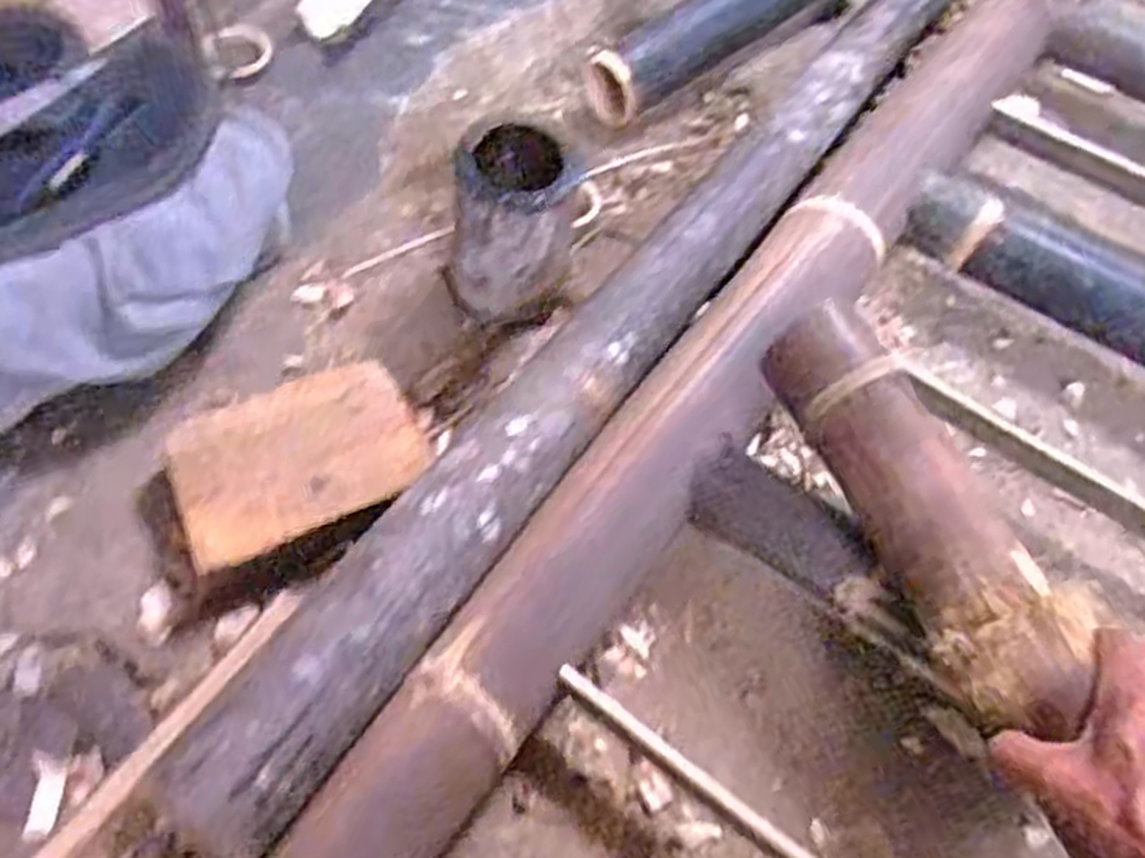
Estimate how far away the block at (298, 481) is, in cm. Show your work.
Edge pixels: (176, 513), (424, 421)
Physical size: about 18.0 cm
Size in the image = sqrt((424 - 176)^2 + (513 - 421)^2) = 265 px
Focal length: about 980 px
Depth = focal length * physical size / size in the image = 980 * 18.0 / 265 = 66.6 cm
